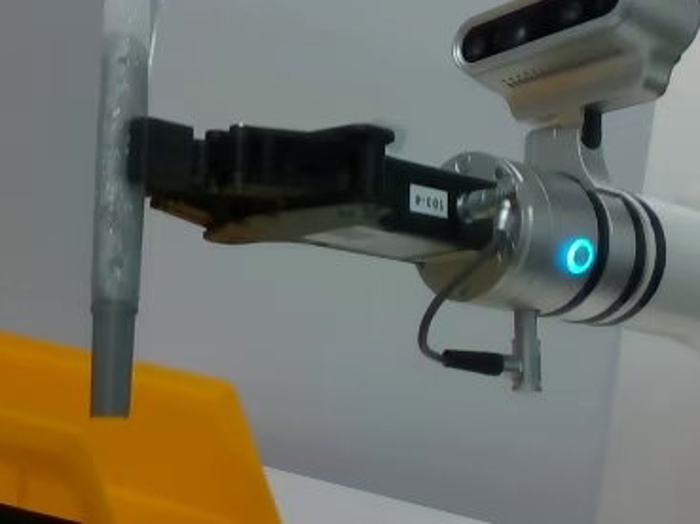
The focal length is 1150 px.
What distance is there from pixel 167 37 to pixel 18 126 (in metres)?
0.205

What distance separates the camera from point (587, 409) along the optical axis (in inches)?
35.96

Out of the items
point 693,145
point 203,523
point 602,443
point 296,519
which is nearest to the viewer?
point 203,523

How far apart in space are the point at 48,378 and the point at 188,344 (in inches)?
14.79

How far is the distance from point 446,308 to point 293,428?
155 millimetres

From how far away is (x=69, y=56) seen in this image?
0.815 metres

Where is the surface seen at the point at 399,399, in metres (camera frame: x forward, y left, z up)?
(0.923, -0.038, -0.108)

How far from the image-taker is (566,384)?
91.4 centimetres

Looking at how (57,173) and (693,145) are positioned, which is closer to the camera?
(57,173)

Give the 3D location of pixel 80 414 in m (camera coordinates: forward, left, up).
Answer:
(0.554, 0.129, -0.074)

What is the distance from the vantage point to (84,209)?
34.18 inches

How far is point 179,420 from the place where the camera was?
540 millimetres

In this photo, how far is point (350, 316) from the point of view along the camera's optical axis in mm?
924

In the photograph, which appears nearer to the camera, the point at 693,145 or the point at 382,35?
the point at 382,35

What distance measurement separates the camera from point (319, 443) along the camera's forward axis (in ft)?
3.047

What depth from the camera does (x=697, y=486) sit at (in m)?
2.759

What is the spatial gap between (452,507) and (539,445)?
8.3 cm

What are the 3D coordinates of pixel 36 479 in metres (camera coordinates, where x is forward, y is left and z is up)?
(0.418, 0.113, -0.079)

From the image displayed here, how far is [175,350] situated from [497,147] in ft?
1.001

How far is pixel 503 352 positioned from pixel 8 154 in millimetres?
405

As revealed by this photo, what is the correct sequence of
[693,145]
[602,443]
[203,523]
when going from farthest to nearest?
[693,145] → [602,443] → [203,523]

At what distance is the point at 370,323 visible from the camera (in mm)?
923

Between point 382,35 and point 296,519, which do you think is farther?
point 382,35
